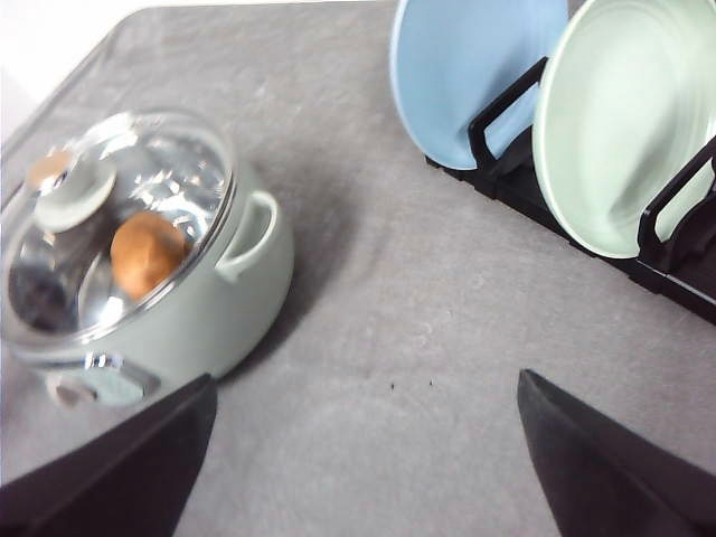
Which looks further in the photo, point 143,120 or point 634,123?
point 143,120

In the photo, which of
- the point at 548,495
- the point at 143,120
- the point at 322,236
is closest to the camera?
the point at 548,495

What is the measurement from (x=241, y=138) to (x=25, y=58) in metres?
0.62

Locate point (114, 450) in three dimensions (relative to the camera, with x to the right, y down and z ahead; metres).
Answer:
(-0.043, 0.031, 0.086)

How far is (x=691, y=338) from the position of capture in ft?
1.23

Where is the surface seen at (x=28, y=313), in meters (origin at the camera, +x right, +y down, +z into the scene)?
(-0.285, 0.039, 0.427)

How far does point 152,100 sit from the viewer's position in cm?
76.9

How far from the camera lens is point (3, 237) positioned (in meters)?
0.45

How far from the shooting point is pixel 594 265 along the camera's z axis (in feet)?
1.40

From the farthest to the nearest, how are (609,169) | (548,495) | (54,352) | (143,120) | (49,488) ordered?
(143,120), (609,169), (54,352), (548,495), (49,488)

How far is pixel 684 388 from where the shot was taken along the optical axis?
0.36m

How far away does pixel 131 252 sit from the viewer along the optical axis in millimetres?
440

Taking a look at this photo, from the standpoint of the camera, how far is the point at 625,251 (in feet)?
1.28

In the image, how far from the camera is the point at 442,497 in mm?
358

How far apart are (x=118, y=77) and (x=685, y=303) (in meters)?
0.86

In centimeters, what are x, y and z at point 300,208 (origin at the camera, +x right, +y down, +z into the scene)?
(-7.4, -6.5, 55.9)

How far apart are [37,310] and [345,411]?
283 millimetres

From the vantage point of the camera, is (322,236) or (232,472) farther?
(322,236)

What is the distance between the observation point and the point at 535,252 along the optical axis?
45.0cm

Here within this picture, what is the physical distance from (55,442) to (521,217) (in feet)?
1.60

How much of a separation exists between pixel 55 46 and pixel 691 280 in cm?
111.5

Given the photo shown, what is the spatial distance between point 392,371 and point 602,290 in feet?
0.60

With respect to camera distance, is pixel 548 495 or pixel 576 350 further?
pixel 576 350
